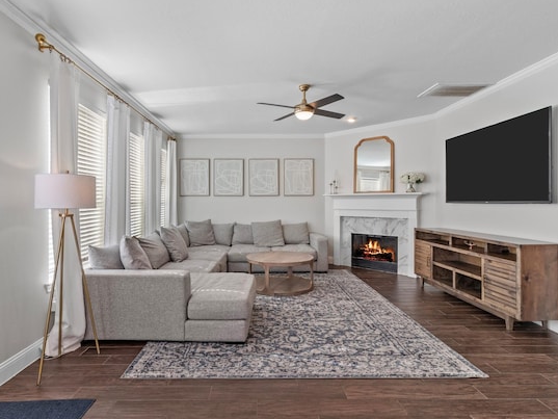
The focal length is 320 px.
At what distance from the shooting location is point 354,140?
642 cm

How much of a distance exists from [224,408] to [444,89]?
431 cm

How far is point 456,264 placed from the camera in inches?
171

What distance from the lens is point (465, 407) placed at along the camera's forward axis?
2122mm

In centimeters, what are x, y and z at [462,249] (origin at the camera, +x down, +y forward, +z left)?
(49, 421, -229)

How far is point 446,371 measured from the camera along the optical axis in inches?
98.8

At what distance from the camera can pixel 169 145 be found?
242 inches

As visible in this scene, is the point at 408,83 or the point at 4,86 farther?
the point at 408,83

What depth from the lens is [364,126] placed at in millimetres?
6204

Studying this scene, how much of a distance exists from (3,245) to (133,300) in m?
1.09

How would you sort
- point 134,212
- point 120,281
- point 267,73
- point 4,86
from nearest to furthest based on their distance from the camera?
point 4,86, point 120,281, point 267,73, point 134,212

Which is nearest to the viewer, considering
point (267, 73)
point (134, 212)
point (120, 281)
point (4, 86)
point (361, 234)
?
point (4, 86)

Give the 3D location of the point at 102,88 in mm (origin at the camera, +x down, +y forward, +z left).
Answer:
(-1390, 3583, 2040)

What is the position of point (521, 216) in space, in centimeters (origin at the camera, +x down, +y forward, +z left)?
(8, 385, -272)

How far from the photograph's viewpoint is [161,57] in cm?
313

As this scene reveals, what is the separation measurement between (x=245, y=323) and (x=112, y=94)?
2976 millimetres

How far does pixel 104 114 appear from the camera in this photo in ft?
11.9

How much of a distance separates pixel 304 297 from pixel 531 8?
3575 mm

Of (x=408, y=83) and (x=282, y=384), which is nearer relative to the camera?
(x=282, y=384)

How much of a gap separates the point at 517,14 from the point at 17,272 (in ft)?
14.2

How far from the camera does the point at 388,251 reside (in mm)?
6270

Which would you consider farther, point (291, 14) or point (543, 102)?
point (543, 102)

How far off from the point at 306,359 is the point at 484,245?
257cm
